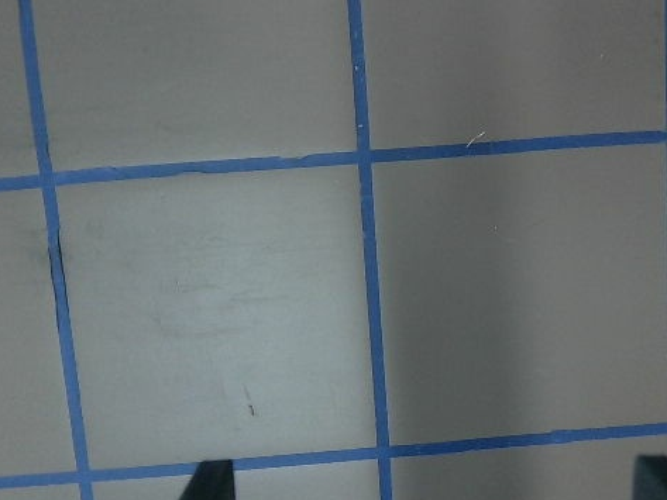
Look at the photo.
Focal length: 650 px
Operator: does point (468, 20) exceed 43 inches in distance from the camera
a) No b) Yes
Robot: a)
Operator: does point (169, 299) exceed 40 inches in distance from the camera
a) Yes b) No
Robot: b)
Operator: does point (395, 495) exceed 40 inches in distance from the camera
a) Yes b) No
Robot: b)
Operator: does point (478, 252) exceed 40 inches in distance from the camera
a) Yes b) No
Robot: b)
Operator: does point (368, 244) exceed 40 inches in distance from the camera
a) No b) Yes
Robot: a)
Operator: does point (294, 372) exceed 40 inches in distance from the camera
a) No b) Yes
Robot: a)
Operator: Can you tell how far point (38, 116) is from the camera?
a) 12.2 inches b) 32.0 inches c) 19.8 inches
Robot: c)
